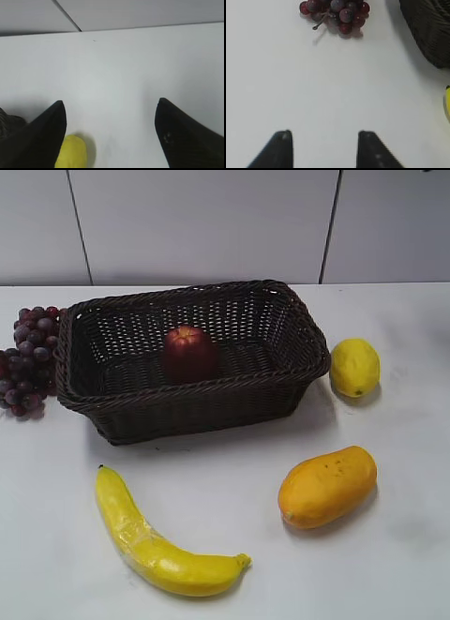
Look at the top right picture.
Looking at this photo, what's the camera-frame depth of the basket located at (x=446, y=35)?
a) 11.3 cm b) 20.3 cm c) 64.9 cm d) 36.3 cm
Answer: d
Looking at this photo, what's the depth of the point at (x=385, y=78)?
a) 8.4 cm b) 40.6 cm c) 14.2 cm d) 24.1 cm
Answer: b
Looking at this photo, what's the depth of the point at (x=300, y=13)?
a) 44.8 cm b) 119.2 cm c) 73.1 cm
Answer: a
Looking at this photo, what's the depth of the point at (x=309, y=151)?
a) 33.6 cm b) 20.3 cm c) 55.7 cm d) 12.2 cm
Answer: a
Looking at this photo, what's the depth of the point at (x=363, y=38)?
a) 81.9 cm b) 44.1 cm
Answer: b
